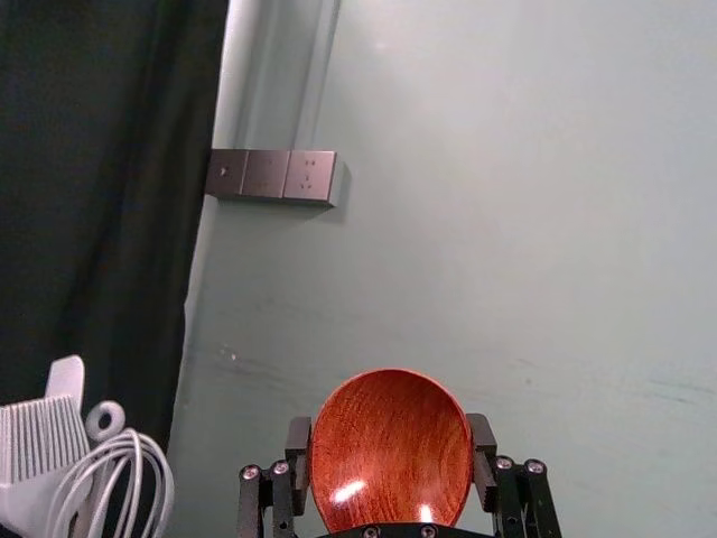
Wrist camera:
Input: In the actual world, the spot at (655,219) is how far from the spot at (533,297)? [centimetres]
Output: 18.9
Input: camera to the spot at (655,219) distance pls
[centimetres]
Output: 58.8
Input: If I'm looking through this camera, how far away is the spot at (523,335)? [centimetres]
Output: 62.8
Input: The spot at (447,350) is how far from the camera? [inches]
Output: 26.1
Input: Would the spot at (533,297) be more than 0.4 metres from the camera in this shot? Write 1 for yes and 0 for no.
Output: 1
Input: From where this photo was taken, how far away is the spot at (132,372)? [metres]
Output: 0.773
